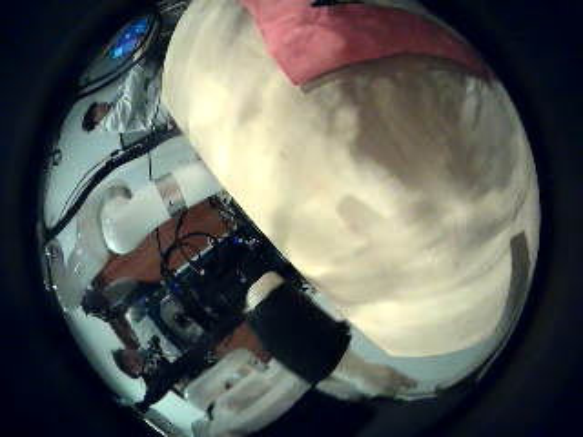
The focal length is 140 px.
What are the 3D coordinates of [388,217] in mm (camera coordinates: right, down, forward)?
(92, 2, 106)

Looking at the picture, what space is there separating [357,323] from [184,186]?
487mm

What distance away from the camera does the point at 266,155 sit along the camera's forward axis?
0.512ft

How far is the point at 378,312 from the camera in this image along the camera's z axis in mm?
178

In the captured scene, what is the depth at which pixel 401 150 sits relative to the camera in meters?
0.07

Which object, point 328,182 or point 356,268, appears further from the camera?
point 356,268

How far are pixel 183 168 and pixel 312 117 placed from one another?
30.0cm

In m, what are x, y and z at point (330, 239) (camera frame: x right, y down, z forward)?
(0.054, 0.030, 0.165)

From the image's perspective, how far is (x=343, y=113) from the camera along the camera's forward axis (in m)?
0.09

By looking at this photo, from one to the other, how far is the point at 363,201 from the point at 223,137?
8.48 inches

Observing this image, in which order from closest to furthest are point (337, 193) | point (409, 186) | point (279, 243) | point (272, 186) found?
1. point (409, 186)
2. point (337, 193)
3. point (272, 186)
4. point (279, 243)

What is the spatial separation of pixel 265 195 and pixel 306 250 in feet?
0.34

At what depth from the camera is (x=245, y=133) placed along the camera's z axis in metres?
0.16

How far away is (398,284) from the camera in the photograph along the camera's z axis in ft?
0.43

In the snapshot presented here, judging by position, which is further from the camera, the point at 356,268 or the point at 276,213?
the point at 276,213

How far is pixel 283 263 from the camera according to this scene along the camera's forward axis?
39.6 centimetres

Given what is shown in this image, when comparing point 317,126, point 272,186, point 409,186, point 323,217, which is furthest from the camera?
point 272,186

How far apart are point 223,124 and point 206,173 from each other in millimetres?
146

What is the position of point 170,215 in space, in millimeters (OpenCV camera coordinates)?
(-254, 2, 241)

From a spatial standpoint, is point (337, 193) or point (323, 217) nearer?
point (337, 193)

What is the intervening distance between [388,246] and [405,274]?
47mm

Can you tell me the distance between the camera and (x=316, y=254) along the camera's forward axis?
198 millimetres

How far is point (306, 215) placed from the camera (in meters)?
0.17
